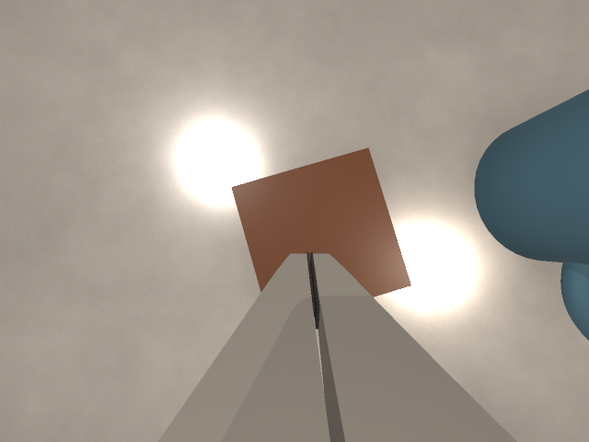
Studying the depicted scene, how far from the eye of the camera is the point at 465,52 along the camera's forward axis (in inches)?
6.60

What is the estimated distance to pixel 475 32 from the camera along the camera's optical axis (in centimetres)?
16.8

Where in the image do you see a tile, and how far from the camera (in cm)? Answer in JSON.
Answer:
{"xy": [324, 221], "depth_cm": 15.2}

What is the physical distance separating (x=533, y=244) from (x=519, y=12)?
13.0 centimetres

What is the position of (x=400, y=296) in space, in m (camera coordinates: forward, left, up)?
(0.159, -0.055, -0.039)

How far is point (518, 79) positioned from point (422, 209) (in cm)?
8.9

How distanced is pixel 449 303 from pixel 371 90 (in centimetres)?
11.9

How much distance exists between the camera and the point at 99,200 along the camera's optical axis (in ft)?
0.526

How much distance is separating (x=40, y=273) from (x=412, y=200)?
196 millimetres

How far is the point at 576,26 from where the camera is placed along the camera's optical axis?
0.555 ft

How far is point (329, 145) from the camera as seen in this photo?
6.44 inches

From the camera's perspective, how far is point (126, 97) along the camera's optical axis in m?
0.164

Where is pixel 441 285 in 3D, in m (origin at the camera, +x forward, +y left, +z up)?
(0.160, -0.076, -0.034)

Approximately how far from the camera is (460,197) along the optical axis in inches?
6.40

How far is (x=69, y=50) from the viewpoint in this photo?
0.165m
